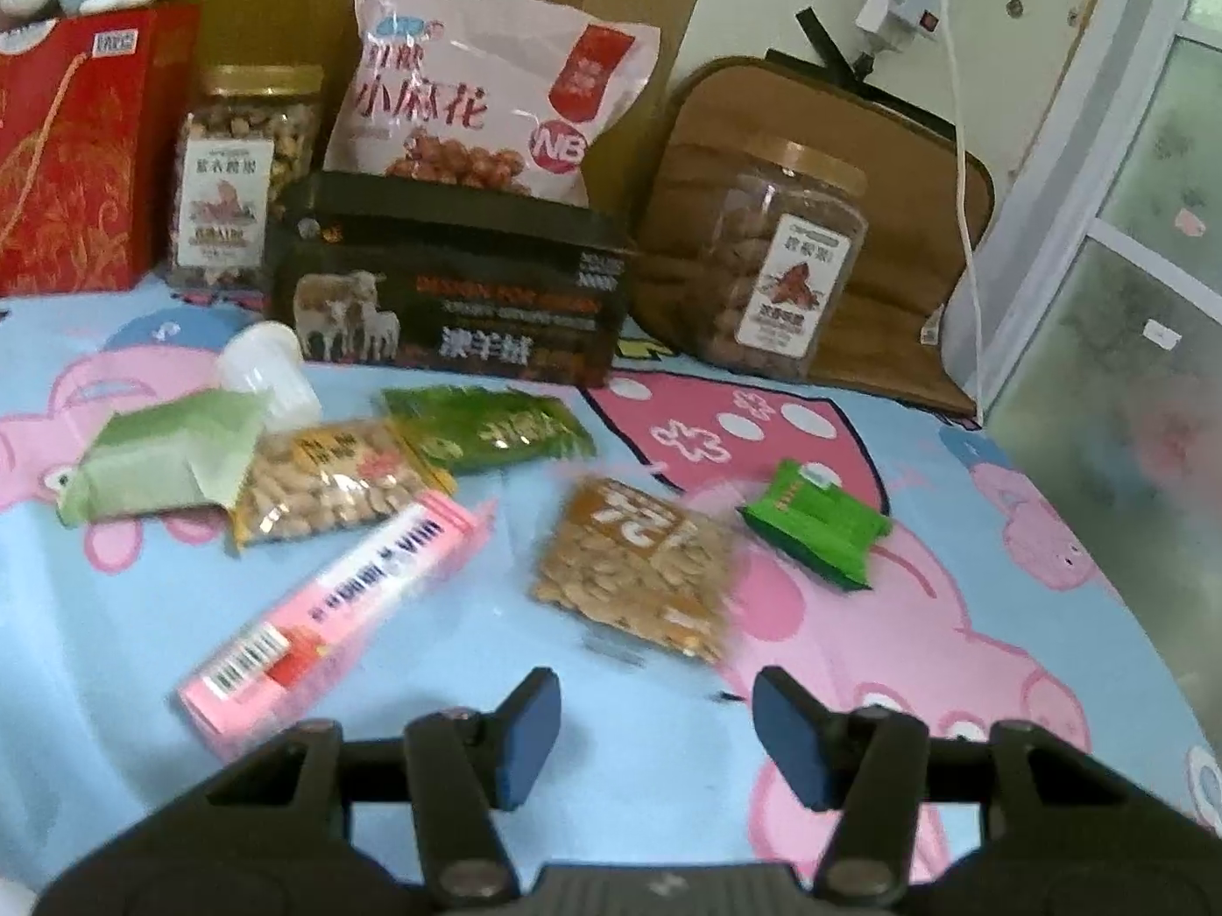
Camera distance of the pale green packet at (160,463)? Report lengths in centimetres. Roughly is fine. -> Roughly 18 cm.
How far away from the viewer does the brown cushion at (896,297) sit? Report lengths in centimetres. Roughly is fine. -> 64 cm from the camera.
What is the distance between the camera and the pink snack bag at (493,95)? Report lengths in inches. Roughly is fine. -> The pink snack bag at (493,95) sits about 15 in away.
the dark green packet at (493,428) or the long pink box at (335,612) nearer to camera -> Going with the long pink box.
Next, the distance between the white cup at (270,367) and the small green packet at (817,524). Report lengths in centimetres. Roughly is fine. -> About 26 cm.
